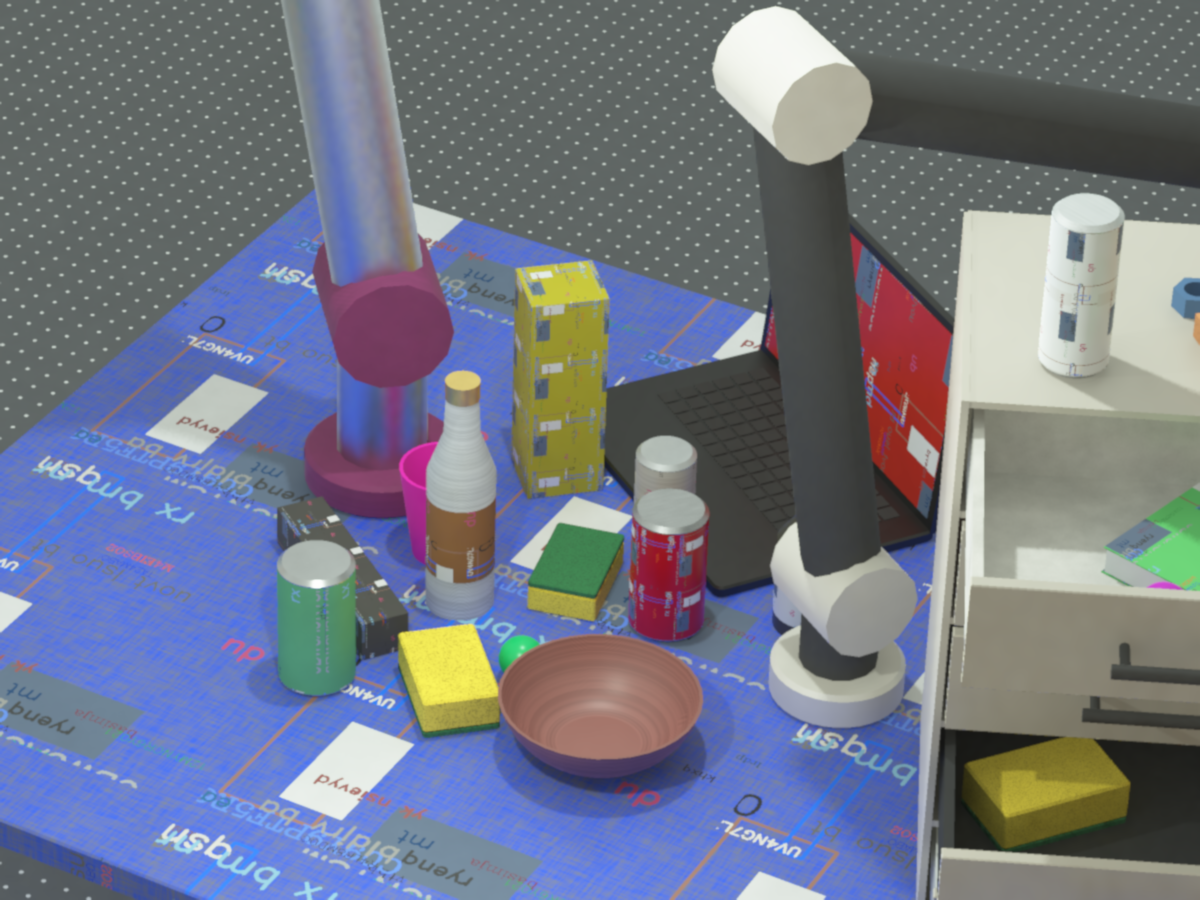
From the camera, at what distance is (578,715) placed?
12.841 ft

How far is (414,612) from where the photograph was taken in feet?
13.24

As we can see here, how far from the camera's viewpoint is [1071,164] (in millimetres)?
3737

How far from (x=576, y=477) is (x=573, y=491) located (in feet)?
0.05

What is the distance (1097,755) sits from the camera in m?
3.65

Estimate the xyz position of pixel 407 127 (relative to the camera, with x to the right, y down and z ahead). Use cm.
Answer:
(-25.6, -42.8, 615.0)

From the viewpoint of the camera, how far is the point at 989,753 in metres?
3.72

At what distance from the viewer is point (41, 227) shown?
5.92 metres

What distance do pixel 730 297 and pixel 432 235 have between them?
132.1cm

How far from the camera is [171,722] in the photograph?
12.787ft

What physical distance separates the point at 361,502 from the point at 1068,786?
31.74 inches

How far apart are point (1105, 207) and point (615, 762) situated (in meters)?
0.69

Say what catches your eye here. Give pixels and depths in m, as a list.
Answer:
- can [668, 565]: 3.959 m
- bottle [461, 509]: 3.961 m

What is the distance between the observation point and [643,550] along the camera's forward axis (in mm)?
3961

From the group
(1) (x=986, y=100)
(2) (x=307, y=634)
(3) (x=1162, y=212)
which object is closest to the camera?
(1) (x=986, y=100)

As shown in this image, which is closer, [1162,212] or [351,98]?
[351,98]

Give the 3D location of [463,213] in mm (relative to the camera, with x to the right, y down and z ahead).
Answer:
(-176, -305, 5975)

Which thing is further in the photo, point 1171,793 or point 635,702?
point 635,702
